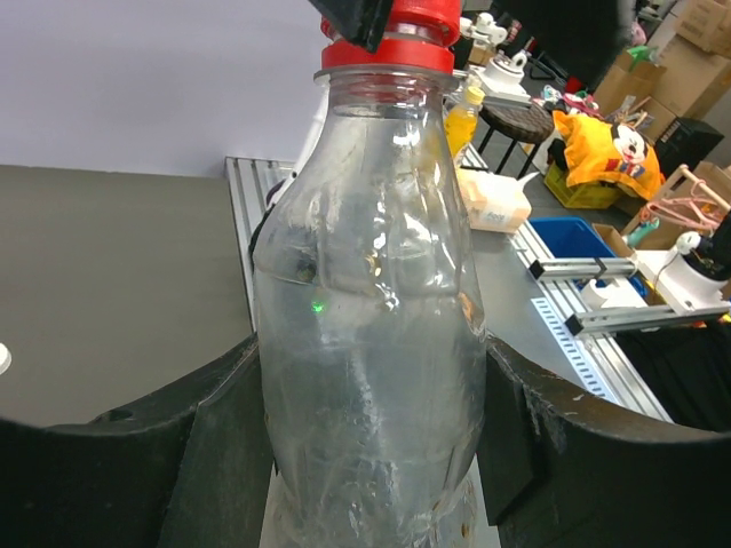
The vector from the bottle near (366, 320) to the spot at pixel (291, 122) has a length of 73 cm.
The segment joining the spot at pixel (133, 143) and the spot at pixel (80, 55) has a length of 14 cm.
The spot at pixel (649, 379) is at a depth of 89 cm.
